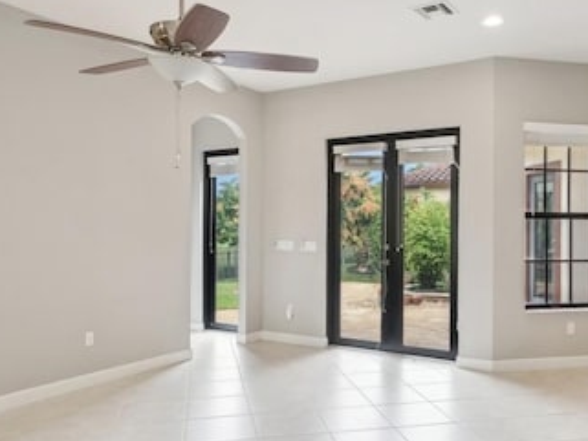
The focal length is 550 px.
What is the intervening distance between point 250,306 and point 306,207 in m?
1.28

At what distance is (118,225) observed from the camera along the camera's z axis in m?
4.81

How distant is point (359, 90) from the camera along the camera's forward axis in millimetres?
5615

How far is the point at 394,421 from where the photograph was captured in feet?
12.3

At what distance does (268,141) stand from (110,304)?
98.5 inches

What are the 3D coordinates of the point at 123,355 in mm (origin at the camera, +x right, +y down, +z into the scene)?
(-1457, 1161, 4908)

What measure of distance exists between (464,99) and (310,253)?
2.26 m

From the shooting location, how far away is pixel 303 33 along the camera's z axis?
4.31m

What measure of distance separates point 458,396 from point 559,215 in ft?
6.86

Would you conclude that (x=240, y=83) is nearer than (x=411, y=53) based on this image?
No

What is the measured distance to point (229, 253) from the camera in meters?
6.75

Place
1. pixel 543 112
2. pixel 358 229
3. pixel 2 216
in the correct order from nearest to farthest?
pixel 2 216
pixel 543 112
pixel 358 229

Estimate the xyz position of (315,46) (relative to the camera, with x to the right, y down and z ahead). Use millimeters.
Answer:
(196, -1496, 4621)

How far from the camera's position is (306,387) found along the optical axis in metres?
4.53

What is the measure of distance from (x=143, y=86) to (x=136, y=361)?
2436mm

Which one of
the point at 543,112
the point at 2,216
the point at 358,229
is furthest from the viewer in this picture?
the point at 358,229

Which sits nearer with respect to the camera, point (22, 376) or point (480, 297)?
point (22, 376)

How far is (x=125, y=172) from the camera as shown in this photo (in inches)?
191

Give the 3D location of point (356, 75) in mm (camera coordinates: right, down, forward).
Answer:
(648, -1490, 5522)

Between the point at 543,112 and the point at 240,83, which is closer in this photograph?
the point at 543,112

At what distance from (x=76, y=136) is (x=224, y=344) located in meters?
2.73

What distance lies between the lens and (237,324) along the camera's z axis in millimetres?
6599

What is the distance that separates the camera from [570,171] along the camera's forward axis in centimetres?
511
